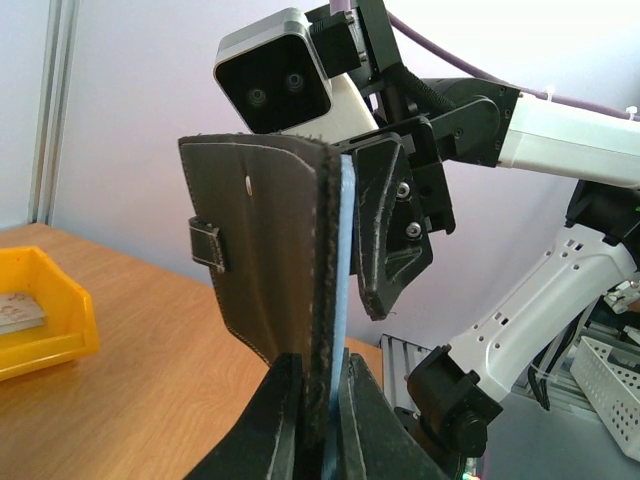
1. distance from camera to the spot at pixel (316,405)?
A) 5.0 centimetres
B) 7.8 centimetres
B) 7.8 centimetres
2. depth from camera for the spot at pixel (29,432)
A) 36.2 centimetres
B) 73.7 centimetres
A) 36.2 centimetres
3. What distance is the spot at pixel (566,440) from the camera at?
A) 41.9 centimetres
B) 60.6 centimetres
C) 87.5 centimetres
B) 60.6 centimetres
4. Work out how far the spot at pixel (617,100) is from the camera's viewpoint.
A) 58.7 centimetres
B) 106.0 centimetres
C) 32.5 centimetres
A) 58.7 centimetres
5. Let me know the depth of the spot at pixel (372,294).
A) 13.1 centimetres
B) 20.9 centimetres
A) 13.1 centimetres
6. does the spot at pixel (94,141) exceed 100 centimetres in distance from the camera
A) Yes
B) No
B) No
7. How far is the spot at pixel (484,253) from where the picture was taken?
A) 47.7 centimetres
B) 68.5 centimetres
B) 68.5 centimetres
